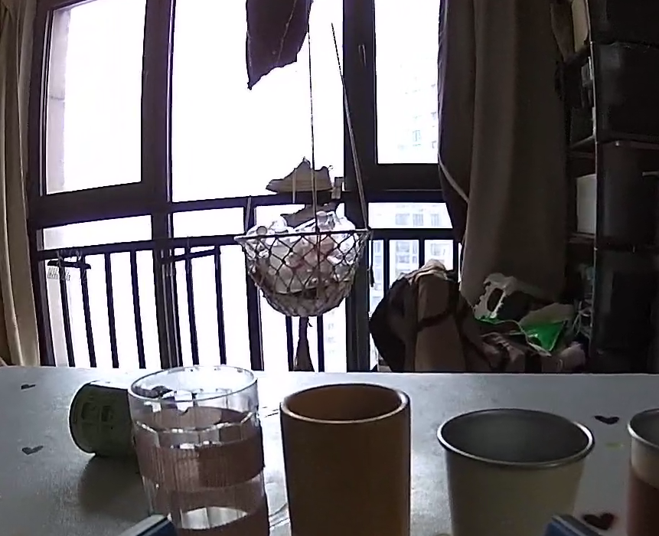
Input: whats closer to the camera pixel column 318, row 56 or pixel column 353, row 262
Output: Pixel column 353, row 262
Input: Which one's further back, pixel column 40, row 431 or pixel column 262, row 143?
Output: Pixel column 262, row 143
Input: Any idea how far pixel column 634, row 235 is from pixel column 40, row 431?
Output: About 1.45 m
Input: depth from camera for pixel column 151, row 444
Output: About 0.29 m
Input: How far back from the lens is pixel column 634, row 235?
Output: About 1.40 m
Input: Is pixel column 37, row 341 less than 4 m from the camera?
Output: Yes
